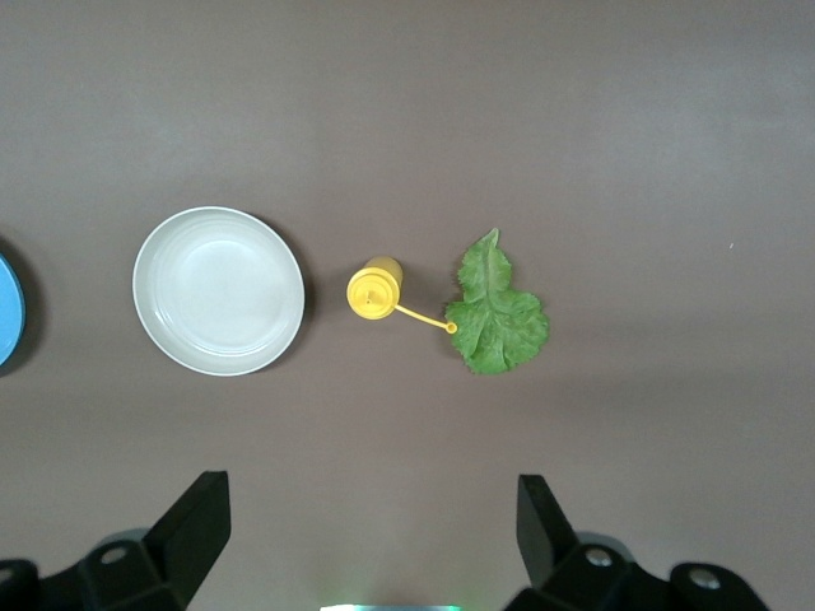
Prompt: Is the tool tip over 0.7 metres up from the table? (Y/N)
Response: N

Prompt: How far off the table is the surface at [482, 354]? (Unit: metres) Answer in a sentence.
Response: Its height is 0.016 metres.

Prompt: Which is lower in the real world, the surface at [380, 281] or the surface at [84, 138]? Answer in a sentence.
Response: It's the surface at [84, 138].

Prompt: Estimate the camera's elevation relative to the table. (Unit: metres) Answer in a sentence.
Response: It's 0.579 metres up.

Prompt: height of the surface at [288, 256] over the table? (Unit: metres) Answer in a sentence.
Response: It's 0.019 metres up.

